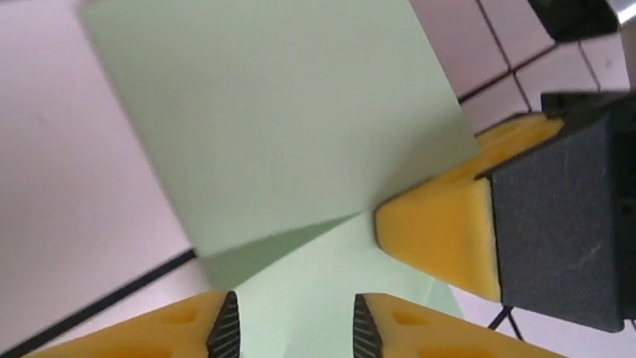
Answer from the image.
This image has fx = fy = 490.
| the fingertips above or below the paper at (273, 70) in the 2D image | below |
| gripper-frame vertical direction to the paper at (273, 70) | up |
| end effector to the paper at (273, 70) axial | 8cm |
